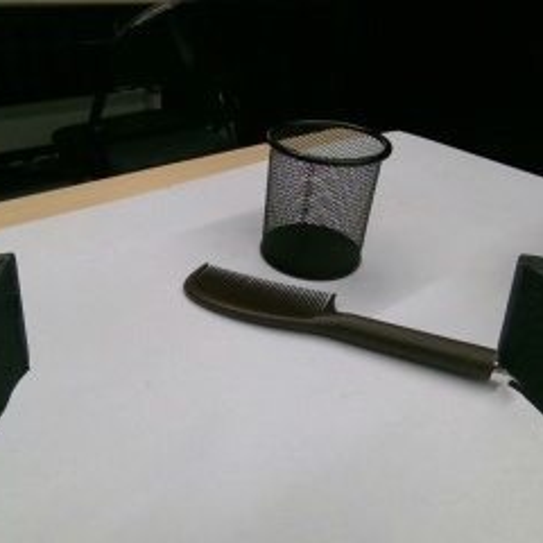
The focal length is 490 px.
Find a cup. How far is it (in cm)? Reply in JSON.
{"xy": [315, 225], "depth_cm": 35.6}
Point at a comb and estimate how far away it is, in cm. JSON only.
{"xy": [265, 302], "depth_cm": 34.4}
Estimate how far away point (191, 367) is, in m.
0.30
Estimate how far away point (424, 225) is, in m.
0.47
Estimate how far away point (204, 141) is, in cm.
126.9
